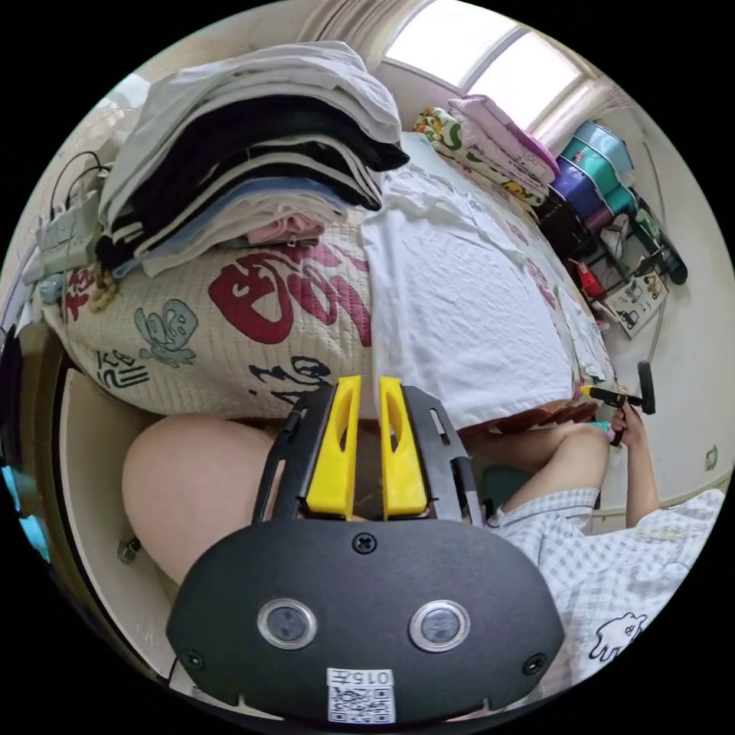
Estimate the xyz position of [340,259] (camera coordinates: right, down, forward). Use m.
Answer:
(-0.049, -0.199, 0.337)

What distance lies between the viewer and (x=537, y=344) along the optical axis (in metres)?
0.467

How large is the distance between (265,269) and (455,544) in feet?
1.122

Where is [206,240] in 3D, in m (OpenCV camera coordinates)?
(-0.211, -0.175, 0.197)

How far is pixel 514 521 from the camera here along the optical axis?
39.3cm

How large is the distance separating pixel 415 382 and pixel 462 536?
261 millimetres

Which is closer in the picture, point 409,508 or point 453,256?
point 409,508

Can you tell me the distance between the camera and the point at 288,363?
294 millimetres

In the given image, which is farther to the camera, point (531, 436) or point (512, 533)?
point (531, 436)

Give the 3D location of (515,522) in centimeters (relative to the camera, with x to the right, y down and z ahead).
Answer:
(36.5, 36.5, 38.6)

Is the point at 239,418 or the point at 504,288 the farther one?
the point at 504,288

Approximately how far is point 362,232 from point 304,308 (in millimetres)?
232

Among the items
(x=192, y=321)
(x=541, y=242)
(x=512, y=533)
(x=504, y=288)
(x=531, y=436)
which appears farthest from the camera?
(x=541, y=242)

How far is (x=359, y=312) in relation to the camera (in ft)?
1.023

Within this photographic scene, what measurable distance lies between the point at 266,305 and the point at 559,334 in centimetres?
89.3

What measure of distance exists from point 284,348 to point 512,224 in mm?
1333

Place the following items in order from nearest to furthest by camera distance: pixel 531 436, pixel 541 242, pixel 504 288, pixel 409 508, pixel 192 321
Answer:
1. pixel 409 508
2. pixel 192 321
3. pixel 504 288
4. pixel 531 436
5. pixel 541 242

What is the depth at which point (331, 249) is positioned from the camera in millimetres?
343

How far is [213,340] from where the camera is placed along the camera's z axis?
0.769 feet

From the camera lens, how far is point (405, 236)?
1.320 ft

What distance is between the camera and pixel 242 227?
8.52 inches

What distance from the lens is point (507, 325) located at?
429 millimetres

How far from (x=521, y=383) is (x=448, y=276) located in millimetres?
272
